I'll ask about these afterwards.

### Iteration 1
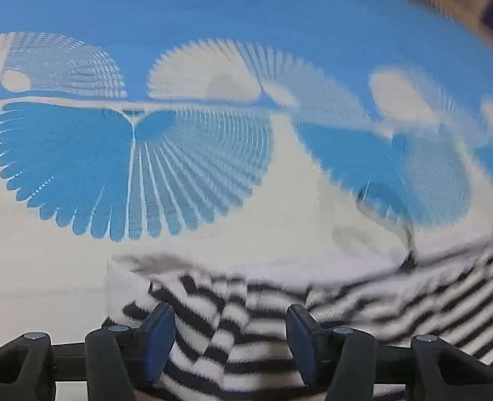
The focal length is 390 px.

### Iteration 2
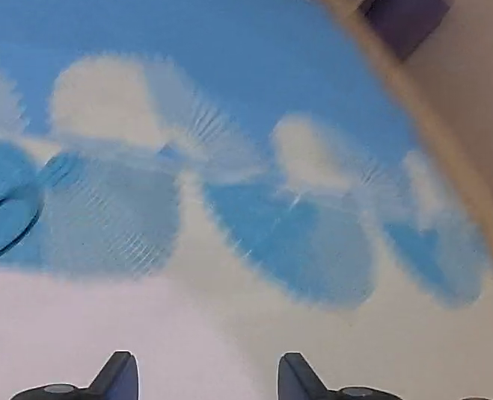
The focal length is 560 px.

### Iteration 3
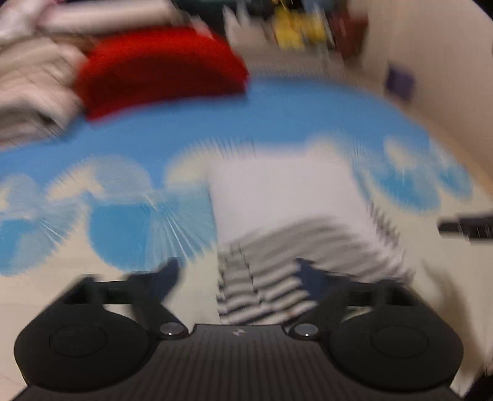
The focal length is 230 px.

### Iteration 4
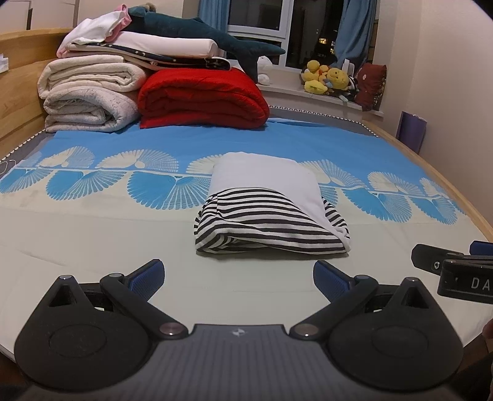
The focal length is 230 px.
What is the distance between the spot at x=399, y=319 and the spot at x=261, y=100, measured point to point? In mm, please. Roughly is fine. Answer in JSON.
{"answer_mm": 1007}
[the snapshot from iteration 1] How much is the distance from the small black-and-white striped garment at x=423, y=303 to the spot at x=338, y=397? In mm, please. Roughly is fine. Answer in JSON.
{"answer_mm": 258}
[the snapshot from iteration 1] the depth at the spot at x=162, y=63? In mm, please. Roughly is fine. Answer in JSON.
{"answer_mm": 419}
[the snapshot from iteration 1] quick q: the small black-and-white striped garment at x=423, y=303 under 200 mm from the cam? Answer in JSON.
{"answer": false}
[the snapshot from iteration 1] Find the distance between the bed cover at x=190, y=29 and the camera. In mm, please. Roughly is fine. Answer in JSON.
{"answer_mm": 492}
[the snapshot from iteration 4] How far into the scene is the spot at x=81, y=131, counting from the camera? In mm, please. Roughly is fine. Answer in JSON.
{"answer_mm": 808}
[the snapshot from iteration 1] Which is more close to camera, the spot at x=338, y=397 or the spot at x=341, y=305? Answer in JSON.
{"answer": "spot at x=338, y=397"}
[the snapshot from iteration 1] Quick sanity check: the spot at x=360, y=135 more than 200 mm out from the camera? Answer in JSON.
{"answer": true}
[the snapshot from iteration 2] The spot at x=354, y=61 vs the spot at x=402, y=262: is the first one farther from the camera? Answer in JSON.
{"answer": true}
